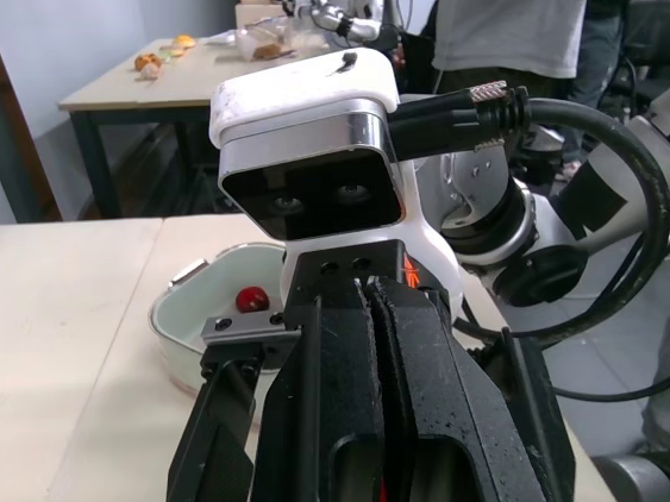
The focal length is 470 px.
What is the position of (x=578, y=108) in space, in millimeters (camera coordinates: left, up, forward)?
(-61, 35, 118)

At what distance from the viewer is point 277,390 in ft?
0.218

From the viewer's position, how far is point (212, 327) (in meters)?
0.135

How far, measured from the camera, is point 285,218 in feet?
0.437

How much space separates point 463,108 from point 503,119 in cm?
1.0

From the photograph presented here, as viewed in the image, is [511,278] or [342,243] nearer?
[342,243]

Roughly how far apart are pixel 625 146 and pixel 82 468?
1.248 ft

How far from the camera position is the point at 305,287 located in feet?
0.444

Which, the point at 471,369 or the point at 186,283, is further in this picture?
the point at 186,283

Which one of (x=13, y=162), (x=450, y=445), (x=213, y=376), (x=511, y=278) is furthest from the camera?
(x=13, y=162)

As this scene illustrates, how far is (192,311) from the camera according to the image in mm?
418

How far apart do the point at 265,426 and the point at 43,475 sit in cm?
35.9

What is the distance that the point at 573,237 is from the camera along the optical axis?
0.998 ft

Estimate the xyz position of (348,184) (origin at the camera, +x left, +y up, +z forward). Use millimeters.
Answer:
(-3, 16, 118)

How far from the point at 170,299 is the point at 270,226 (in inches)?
11.11

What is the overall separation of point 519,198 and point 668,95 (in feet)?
0.394

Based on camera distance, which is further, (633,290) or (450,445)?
(633,290)

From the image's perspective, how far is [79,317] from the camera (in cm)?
48.2

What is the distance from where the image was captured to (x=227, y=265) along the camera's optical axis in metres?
0.448

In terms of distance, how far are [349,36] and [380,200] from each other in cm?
122.6

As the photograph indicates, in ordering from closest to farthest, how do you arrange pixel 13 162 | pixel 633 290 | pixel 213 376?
1. pixel 213 376
2. pixel 633 290
3. pixel 13 162

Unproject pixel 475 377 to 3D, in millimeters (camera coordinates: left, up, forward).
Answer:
(-20, -18, 67)

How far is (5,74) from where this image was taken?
3.195 ft
